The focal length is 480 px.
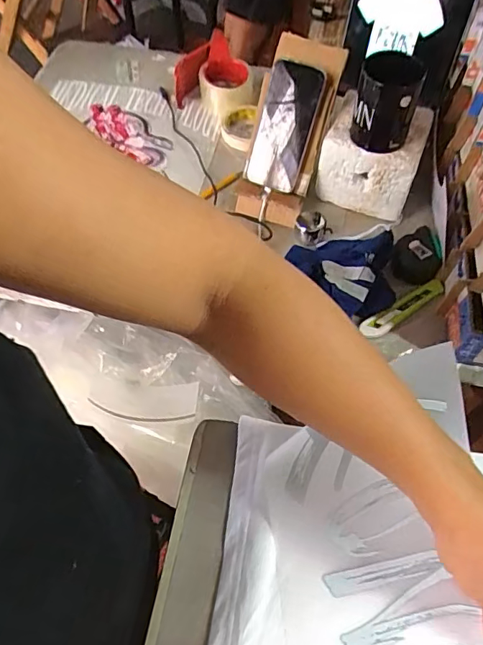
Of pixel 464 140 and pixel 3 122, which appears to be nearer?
pixel 3 122

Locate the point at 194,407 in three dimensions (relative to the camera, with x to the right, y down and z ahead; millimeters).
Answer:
(-78, 147, 811)

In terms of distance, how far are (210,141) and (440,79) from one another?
1.323 feet

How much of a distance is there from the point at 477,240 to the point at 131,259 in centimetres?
52.5

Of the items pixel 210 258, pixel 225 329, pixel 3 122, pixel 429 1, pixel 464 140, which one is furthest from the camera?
pixel 464 140

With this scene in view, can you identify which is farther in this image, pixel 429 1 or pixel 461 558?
pixel 429 1

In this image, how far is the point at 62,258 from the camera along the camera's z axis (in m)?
0.23

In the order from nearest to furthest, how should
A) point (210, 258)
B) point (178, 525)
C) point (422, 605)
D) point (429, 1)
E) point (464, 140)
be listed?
point (210, 258) < point (422, 605) < point (178, 525) < point (429, 1) < point (464, 140)

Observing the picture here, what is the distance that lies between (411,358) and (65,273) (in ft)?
0.98

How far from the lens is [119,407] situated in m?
0.80

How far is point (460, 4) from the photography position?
69.6cm

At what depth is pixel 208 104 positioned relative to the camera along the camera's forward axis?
0.94 meters

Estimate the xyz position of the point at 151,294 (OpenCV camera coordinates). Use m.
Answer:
(-0.048, -0.014, 0.268)

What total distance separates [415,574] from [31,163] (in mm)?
382

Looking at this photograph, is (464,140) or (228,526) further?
(464,140)

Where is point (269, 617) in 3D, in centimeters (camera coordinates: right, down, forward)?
(2.2, 23.5, 36.3)

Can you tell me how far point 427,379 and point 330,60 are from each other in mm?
532

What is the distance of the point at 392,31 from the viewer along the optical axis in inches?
29.08

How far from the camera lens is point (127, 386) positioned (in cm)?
84.6

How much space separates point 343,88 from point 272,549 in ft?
2.30

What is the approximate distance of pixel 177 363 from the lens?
0.85m

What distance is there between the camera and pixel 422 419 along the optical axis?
314 mm

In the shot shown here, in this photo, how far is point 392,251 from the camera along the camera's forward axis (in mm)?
704
